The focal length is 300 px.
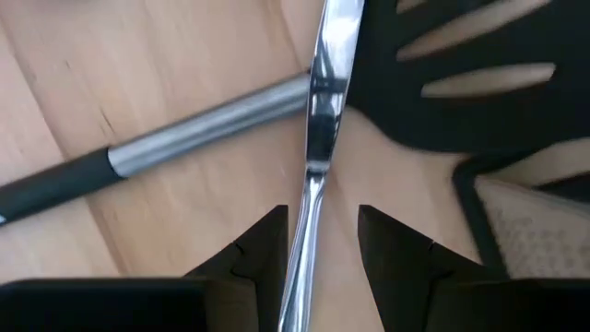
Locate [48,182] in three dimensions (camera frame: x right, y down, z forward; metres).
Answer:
(-0.124, 0.007, 0.147)

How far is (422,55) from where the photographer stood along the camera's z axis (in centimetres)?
13.9

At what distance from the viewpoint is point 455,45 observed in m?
0.13

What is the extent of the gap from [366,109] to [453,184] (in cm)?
6.7

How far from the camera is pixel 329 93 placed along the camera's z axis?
5.67 inches

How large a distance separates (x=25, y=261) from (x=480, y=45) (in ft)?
0.87

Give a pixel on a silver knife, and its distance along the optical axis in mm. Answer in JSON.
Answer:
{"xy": [318, 138], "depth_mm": 148}

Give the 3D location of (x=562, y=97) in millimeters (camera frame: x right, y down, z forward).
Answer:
(107, -29, 119)

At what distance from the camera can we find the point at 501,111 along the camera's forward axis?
0.429 feet

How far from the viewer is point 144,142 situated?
0.14 meters

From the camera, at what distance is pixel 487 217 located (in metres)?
0.16

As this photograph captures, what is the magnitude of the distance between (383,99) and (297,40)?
53 mm

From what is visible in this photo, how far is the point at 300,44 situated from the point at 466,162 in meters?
0.11

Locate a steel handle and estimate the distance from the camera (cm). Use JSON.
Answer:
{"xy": [212, 124], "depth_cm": 14.6}

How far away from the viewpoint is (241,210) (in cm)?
16.8

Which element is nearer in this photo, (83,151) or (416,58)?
(416,58)

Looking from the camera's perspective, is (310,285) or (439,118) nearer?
(439,118)

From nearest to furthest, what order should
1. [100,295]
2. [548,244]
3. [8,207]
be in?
[100,295], [548,244], [8,207]

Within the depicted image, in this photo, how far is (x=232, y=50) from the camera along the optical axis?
154 mm
